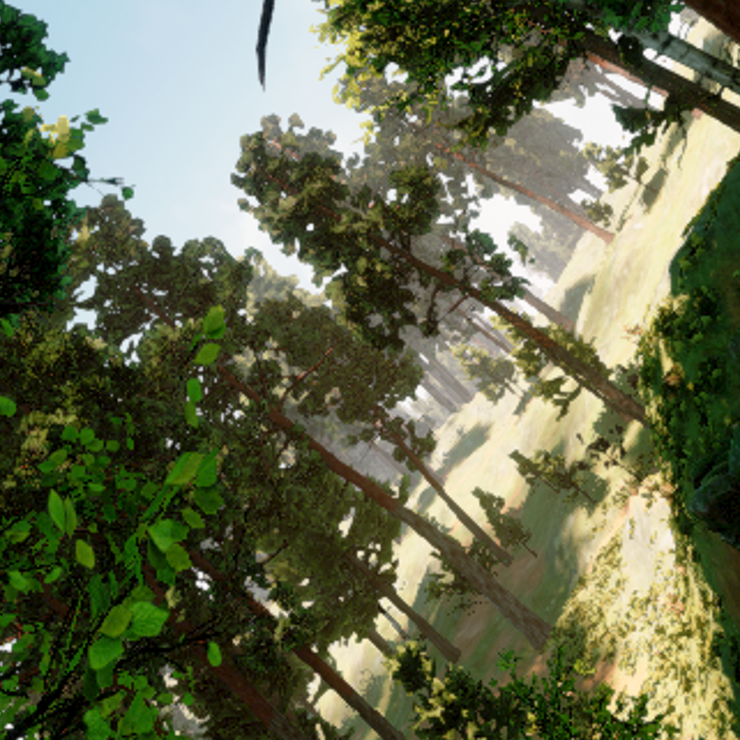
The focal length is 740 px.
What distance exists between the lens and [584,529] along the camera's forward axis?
39.8 m

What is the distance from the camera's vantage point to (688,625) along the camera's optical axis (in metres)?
21.7

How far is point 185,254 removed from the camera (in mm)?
42816

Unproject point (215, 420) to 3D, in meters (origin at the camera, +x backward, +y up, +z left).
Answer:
(-44.81, -2.71, 9.43)

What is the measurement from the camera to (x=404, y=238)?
35996mm

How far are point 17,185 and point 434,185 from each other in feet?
94.9

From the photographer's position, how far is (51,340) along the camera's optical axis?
29.6 metres

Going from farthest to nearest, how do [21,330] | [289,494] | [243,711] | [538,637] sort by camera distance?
[289,494]
[538,637]
[243,711]
[21,330]

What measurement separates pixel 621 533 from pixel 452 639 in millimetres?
21534

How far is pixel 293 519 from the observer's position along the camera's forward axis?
45.9m

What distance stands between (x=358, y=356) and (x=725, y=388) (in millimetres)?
40480

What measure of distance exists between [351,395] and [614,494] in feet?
78.6

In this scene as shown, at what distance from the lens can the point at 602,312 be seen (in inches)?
2227

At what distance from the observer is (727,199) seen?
1429cm

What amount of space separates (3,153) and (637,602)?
25.5 metres

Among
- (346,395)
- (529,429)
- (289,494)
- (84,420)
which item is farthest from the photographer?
(529,429)

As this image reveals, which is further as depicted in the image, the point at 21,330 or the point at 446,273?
the point at 446,273

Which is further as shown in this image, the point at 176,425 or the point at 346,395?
the point at 346,395

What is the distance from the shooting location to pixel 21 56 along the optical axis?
10170mm

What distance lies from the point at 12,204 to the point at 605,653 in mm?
27043

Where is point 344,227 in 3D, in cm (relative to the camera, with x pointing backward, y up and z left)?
(-3310, 667, 123)

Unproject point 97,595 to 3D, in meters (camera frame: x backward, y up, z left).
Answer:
(-2.50, -0.71, 0.90)

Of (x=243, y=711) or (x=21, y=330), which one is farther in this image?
(x=243, y=711)
